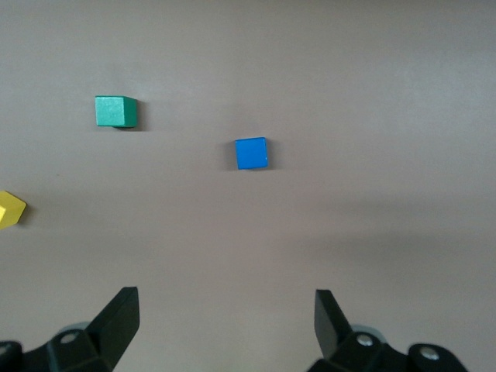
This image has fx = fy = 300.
What advance is still needed to bring the fingertips level with the block at <116, 110>? Use cm. A rough figure will do. Spell it out. Thirty-five centimetres.
Shift needed to aim at the block at <116, 110>, excluding any forward motion? Use cm. A rough figure will do. Spell it out. Left: twenty-one centimetres, then up: fifteen centimetres.
